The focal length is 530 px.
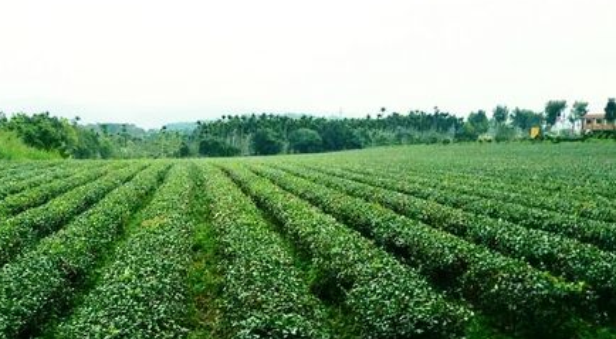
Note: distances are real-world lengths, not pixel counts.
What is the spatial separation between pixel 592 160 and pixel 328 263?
157 feet

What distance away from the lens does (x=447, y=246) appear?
15006 millimetres

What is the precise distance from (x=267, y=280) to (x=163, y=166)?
4321 cm

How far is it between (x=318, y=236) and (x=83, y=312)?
8094mm

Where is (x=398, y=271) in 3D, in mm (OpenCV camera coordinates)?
(1968, 2313, 12349)

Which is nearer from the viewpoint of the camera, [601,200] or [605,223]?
[605,223]

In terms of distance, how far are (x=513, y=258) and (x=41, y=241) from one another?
1340 cm

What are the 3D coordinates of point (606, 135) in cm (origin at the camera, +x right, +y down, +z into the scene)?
(4256, -466, 8564)

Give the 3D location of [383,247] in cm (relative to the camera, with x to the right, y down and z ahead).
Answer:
(232, 249, 1733)

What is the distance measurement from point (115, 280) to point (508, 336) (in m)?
8.43

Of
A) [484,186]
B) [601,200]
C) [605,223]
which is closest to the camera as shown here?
[605,223]

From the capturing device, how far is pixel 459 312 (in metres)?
10.0

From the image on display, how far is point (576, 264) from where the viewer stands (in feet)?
44.1

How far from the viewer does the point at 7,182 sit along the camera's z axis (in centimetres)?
3312

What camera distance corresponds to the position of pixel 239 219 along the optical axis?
1912cm

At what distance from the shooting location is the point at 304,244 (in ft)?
55.3

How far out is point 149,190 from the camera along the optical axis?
104 feet

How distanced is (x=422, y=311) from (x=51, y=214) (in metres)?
15.3

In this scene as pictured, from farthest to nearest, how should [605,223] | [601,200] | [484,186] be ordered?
1. [484,186]
2. [601,200]
3. [605,223]

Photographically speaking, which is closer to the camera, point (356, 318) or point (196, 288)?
point (356, 318)

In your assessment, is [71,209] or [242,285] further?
[71,209]

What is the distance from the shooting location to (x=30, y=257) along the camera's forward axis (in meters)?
12.7

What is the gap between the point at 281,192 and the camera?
2777 centimetres
